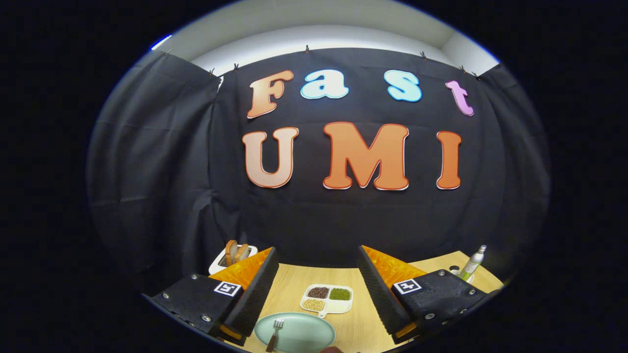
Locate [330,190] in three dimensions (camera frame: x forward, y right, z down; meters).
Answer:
(0.656, 0.050, 0.036)

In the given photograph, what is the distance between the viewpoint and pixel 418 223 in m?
0.579

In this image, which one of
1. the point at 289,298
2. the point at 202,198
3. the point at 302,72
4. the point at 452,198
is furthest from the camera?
the point at 202,198

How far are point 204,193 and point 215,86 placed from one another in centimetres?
91.5

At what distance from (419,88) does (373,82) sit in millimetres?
248

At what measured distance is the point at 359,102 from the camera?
2.018 feet

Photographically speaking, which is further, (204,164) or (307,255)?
(204,164)

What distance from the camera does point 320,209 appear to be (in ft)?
2.192

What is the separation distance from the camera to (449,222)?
21.44 inches

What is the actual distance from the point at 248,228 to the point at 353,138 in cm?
75.5

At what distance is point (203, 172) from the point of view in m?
0.786

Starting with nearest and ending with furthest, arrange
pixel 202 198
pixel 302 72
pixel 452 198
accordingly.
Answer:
pixel 452 198 → pixel 302 72 → pixel 202 198

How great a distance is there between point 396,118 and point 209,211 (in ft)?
3.672

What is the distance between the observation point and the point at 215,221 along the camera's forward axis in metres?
0.799

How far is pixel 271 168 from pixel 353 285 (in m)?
0.656

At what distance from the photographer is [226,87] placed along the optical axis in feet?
2.623

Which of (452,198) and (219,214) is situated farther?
(219,214)

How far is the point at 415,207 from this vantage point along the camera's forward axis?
582 millimetres

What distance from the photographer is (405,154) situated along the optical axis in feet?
1.917

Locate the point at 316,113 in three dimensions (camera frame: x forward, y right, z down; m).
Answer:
(0.658, -0.007, -0.356)

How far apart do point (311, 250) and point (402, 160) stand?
0.604 metres

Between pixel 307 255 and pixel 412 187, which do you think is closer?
pixel 412 187

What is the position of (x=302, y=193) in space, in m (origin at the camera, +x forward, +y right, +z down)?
(0.684, -0.067, 0.054)
